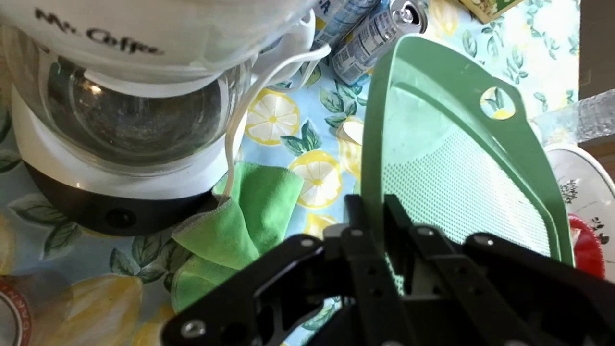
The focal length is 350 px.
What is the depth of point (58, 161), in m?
0.271
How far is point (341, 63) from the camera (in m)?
0.452
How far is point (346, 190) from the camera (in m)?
0.435
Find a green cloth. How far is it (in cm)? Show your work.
Pixel: (231, 233)
Edges: (171, 297), (288, 170)
Span in pixels = √((288 − 171)² + (297 − 170)²) = 173 px
Actual span ≈ 16.4 cm
Distance = focal length × actual span / span in pixels = 350 × 16.4 / 173 = 33.2 cm
